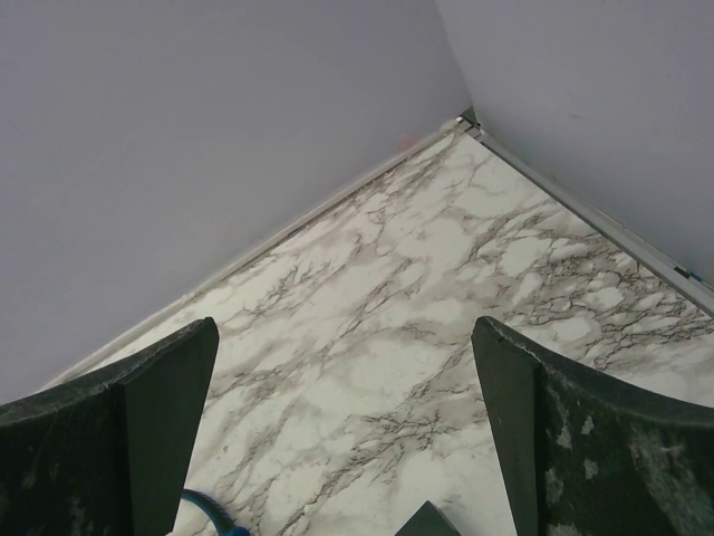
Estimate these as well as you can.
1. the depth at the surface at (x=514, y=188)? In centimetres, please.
52.8
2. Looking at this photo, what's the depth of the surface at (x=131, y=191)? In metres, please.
0.614
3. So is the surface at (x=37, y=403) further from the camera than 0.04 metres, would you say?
yes
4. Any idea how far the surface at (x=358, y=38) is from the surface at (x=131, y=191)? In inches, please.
15.0
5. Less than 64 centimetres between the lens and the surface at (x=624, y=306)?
yes
